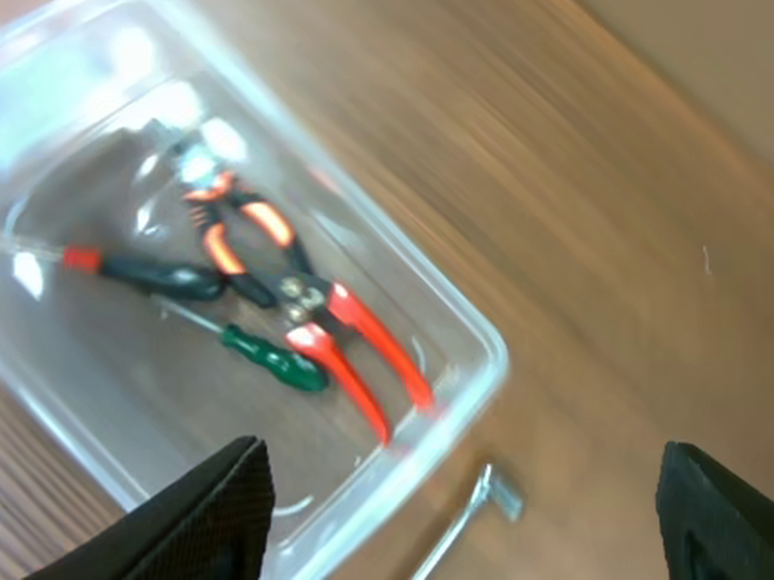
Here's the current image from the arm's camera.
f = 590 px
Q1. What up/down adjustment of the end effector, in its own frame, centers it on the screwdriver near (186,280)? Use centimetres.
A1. Move the gripper 10.2 cm down.

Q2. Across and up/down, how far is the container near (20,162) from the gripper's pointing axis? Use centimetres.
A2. It's 28.9 cm left and 3.4 cm down.

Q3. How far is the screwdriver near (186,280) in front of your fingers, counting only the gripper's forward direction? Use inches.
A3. The screwdriver near (186,280): 10.2 in.

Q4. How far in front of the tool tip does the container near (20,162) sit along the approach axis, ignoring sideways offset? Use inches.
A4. 11.5 in from the fingertips.

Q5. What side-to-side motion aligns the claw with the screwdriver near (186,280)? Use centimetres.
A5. 18.0 cm left, approximately.

